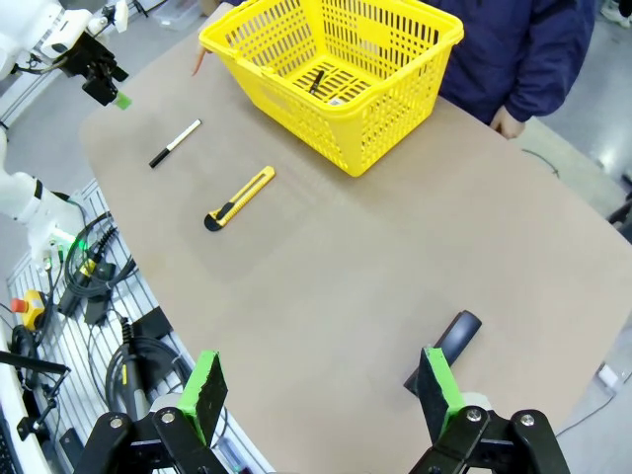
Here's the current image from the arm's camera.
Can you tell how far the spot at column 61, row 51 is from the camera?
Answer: 0.377 meters
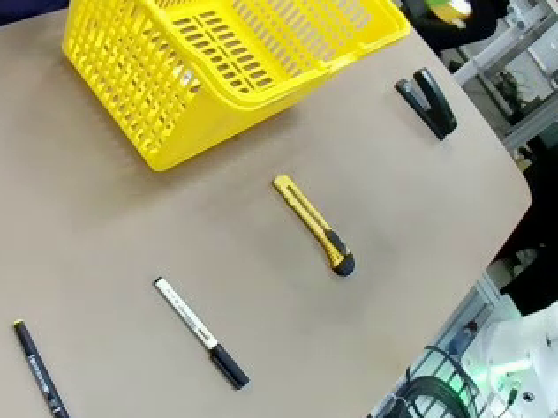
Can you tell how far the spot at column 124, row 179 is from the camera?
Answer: 0.655 meters
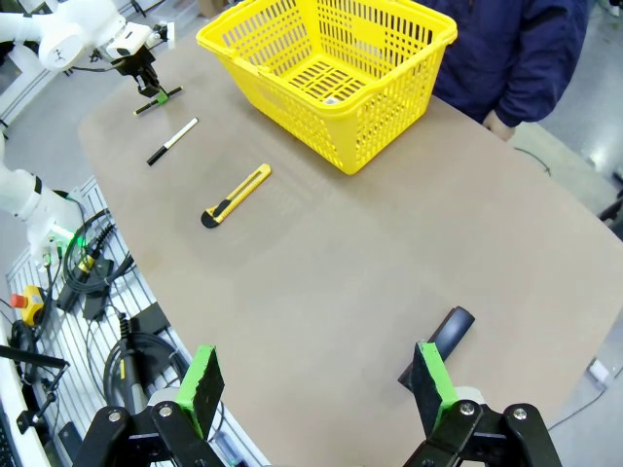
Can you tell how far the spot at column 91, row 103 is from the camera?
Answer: 2.422 meters
